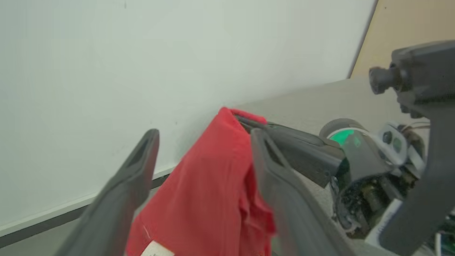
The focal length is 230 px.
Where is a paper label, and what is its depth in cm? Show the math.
Pixel: (376, 233)
Opposite edges: (374, 246), (389, 205)
Apparent size = sqrt((389 - 374)**2 + (246 - 205)**2) = 44 px
True size ~ 2.9 cm
Distance from the camera = focal length * true size / apparent size = 230 * 2.9 / 44 = 15.2 cm
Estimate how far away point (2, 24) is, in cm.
40.1
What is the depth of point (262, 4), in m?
0.752
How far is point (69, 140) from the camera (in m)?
0.568
